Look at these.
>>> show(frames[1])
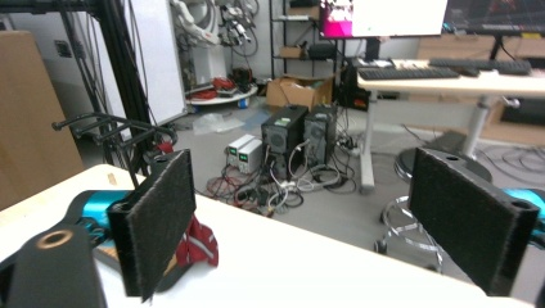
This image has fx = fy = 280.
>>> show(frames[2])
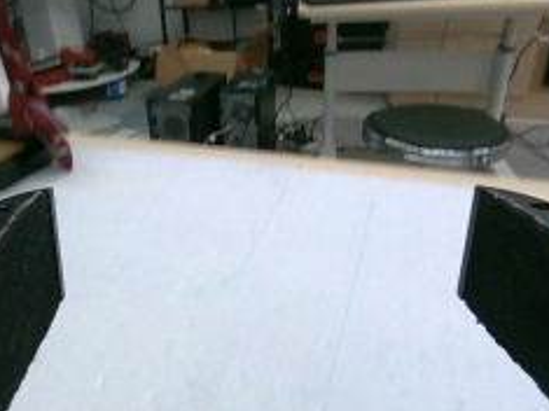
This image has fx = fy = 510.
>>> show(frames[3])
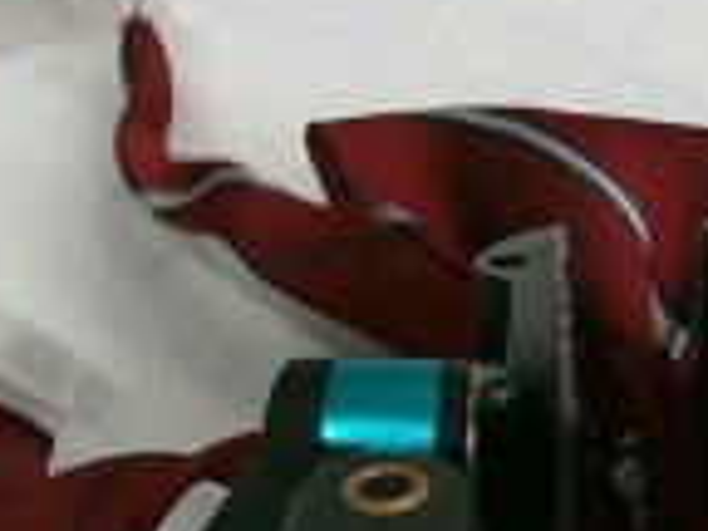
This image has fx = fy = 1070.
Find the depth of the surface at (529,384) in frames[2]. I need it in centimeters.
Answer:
25.9 centimeters.
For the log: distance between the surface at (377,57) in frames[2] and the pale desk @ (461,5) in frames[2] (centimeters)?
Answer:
52.7 centimeters.
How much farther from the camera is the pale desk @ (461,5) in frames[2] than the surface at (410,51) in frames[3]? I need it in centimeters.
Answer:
119.9 centimeters.
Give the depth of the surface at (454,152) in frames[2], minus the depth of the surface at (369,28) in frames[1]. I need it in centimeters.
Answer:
-34.7 centimeters.
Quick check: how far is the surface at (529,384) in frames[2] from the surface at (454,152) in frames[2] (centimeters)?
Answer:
90.6 centimeters.
